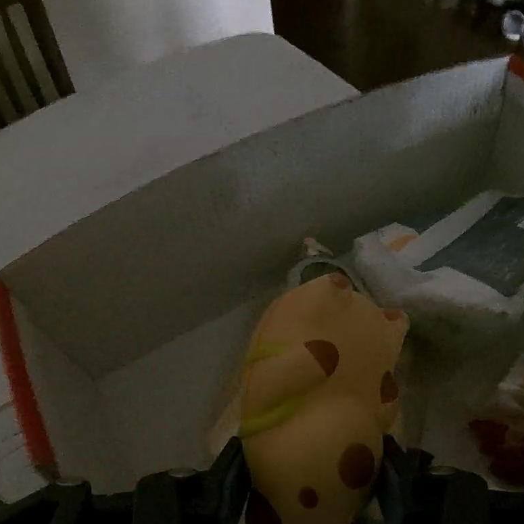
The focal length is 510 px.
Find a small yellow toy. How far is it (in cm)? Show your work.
Location: (317, 378)
Edges: (241, 392), (395, 419)
Span in pixels = √((395 − 241)² + (419 − 392)²) = 156 px
True span ≈ 4.4 cm
Depth = focal length × true span / span in pixels = 510 × 4.4 / 156 = 14.4 cm
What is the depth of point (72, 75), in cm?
94.9
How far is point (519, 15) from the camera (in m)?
1.644
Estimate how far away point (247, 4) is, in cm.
103.6
